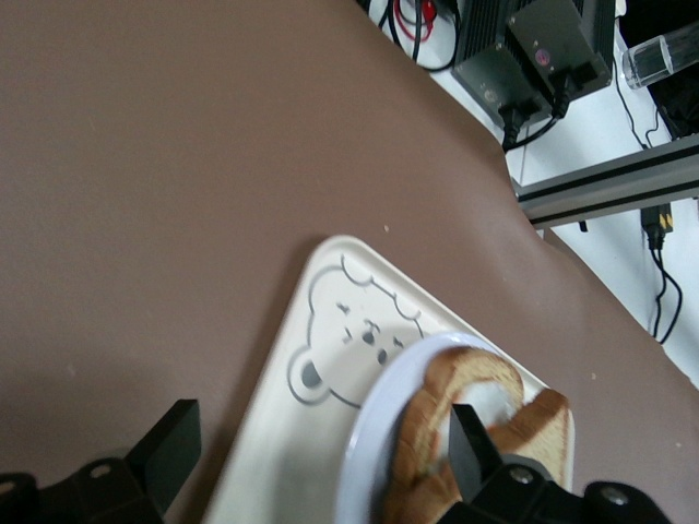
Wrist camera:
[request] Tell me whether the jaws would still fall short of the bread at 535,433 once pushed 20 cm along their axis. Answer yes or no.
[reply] No.
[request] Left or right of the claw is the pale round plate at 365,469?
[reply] right
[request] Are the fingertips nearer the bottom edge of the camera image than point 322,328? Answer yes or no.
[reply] Yes.
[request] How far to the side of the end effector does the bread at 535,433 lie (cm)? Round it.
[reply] right: 12
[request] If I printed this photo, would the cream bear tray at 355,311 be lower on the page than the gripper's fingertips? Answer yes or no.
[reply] No.
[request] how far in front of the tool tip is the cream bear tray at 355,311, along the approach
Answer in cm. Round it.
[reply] 13
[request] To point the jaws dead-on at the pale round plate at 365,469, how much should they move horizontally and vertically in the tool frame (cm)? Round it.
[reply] right: 2, down: 7
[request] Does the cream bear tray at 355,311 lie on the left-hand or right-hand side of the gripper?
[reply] right
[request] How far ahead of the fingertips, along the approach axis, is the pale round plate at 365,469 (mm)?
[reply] 82
